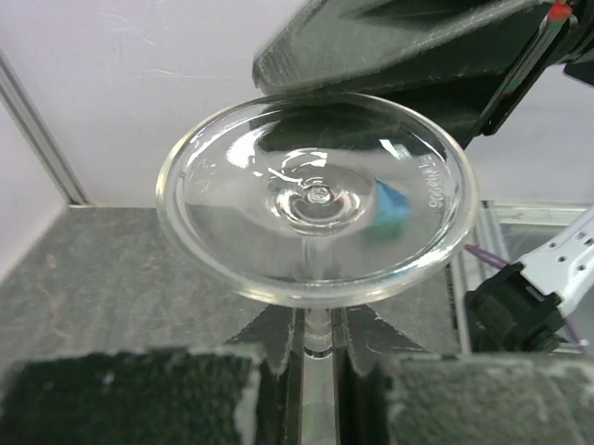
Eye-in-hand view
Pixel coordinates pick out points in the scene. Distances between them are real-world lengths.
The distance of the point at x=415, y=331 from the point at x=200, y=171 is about 0.492 m.
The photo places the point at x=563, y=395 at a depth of 0.029 m.
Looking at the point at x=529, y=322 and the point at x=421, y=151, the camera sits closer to the point at x=421, y=151.
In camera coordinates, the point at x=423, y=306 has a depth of 0.553 m.
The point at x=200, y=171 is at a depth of 0.099 m.
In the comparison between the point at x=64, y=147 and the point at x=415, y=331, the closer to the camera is the point at x=415, y=331.
